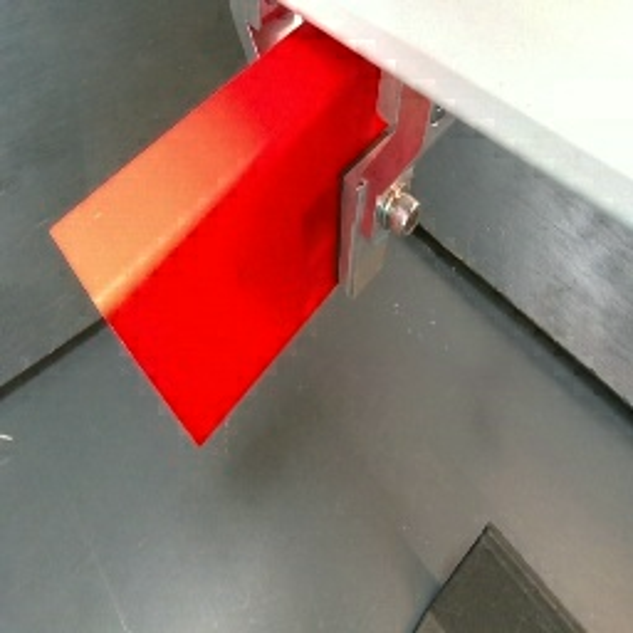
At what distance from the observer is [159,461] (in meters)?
0.202

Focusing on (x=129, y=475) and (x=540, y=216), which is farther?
(x=540, y=216)

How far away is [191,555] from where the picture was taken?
0.181m

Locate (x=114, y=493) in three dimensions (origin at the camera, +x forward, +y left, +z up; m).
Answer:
(0.192, 0.098, -0.067)

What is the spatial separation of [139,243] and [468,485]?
0.189 meters

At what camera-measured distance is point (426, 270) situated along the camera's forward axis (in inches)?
10.83

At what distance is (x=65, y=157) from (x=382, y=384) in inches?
8.16

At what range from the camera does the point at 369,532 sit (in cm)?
19.0

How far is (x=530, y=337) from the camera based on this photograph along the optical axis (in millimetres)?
252

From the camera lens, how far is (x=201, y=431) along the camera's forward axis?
0.383 feet

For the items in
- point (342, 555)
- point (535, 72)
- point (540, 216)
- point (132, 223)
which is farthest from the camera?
point (540, 216)

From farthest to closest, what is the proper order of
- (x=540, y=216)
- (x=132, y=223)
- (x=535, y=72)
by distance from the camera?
(x=540, y=216) > (x=132, y=223) > (x=535, y=72)

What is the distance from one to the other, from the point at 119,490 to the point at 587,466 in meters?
0.251

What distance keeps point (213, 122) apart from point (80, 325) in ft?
0.584

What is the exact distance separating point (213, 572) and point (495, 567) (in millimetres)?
123

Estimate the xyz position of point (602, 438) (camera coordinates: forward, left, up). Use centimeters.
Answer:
(22.1, -16.9, -5.3)

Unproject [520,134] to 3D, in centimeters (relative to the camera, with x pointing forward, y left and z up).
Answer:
(6.4, -3.5, 2.3)

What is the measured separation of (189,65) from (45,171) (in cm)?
10.0

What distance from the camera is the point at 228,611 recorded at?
17.1 cm

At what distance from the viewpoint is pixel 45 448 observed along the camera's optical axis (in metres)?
0.201

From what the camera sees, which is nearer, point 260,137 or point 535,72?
point 535,72

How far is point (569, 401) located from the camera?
0.231 metres
